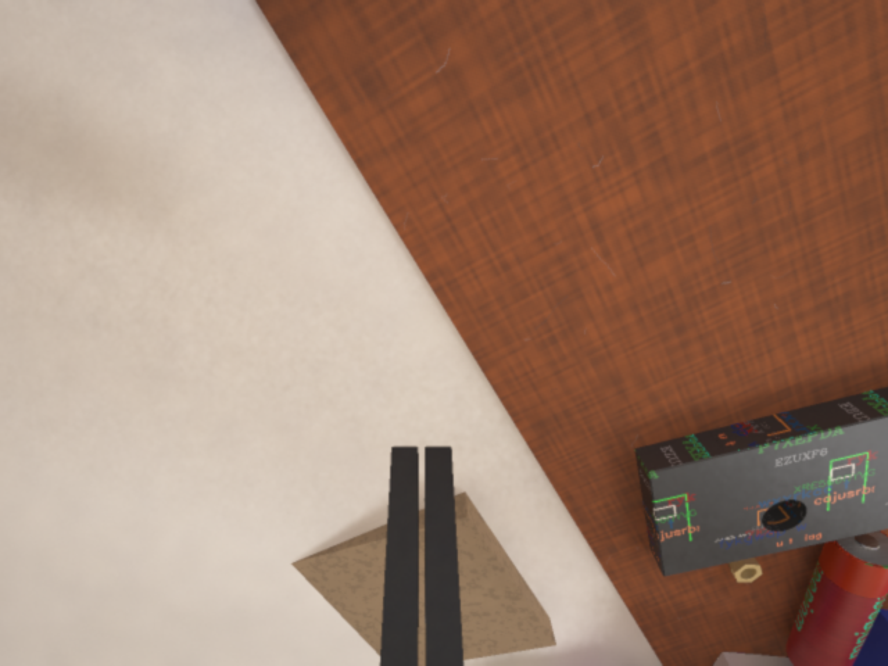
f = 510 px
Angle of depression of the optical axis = 63 degrees
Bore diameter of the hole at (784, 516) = 1.5 cm
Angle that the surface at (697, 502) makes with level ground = 0 degrees
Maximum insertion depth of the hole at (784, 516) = 0.9 cm
